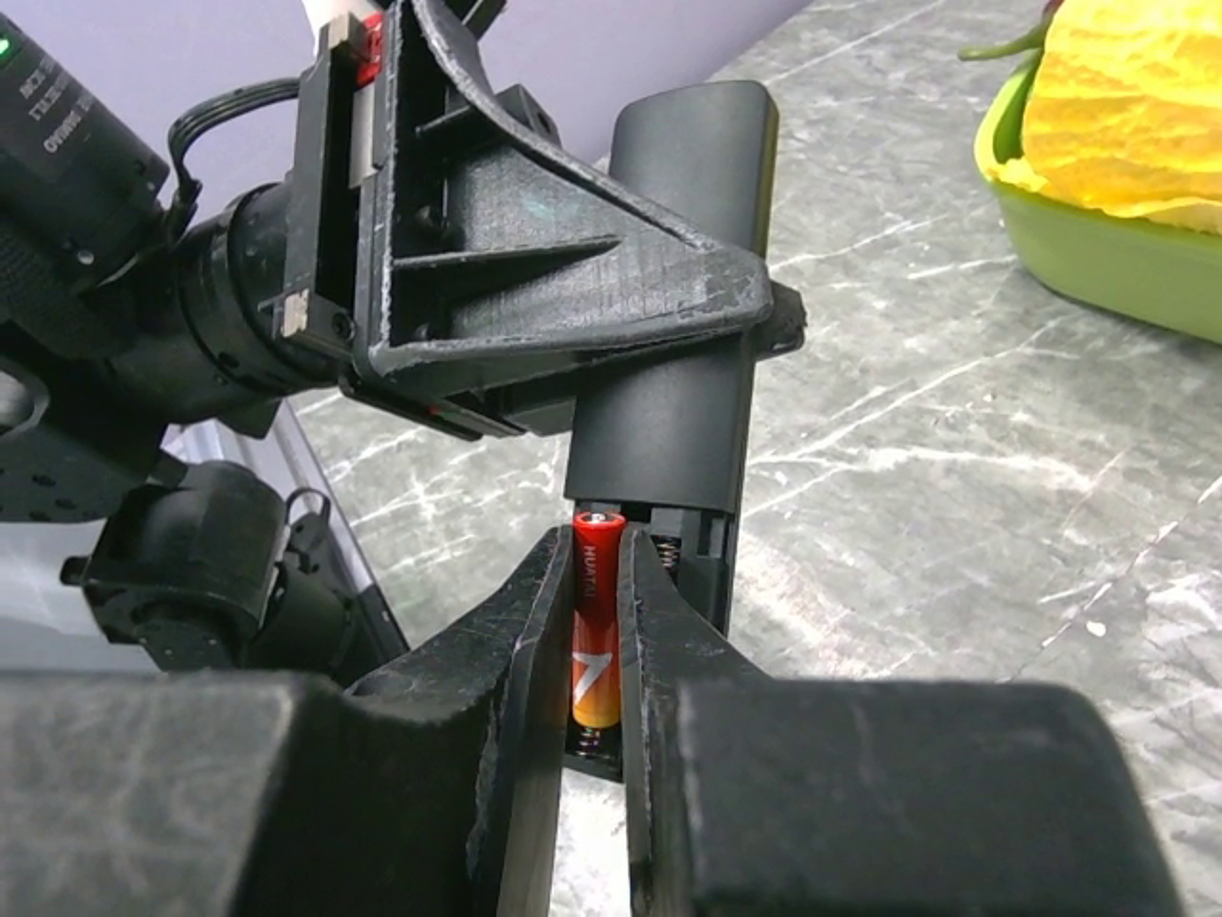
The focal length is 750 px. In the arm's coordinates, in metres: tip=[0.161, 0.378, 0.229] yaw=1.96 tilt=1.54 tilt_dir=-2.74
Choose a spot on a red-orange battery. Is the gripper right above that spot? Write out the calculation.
Red-orange battery: at (596, 530)
Going straight down, the gripper lands at: (597, 547)
Gap right in the picture ≈ 0.003 m
Gap up in the picture ≈ -0.002 m
Picture right, in the arm's axes = (cos(yaw), sin(yaw)) = (cos(1.96), sin(1.96)) = (-0.379, 0.925)
Picture up, in the arm's axes = (-sin(yaw), cos(yaw)) = (-0.925, -0.379)
Move = gap right × picture right + gap up × picture up = 0.003 × (-0.379, 0.925) + (-0.002) × (-0.925, -0.379) = (0.001, 0.004) m
Goal = tip + move = (0.161, 0.378) + (0.001, 0.004) = (0.162, 0.382) m
Distance to move = √(0.001² + 0.004²) = 0.004 m
Lined up (within 0.02 m)? 0.004 < 0.02, so yes
